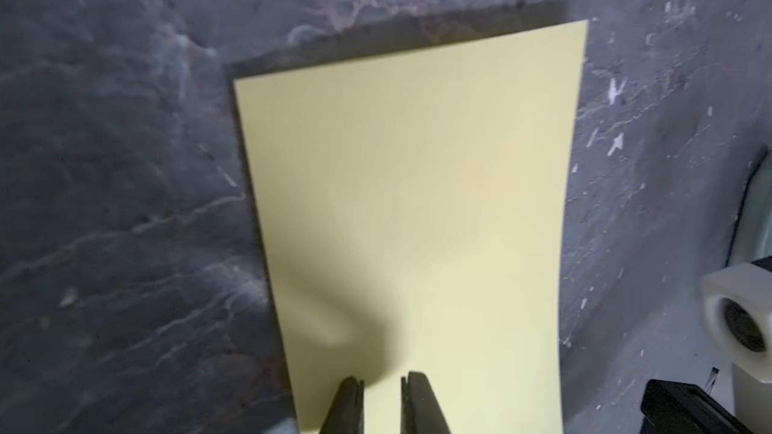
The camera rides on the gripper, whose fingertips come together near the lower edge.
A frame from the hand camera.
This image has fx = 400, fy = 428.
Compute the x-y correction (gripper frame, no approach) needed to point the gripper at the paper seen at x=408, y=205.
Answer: right by 7 mm, up by 39 mm
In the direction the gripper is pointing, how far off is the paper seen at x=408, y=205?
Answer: ~20 mm
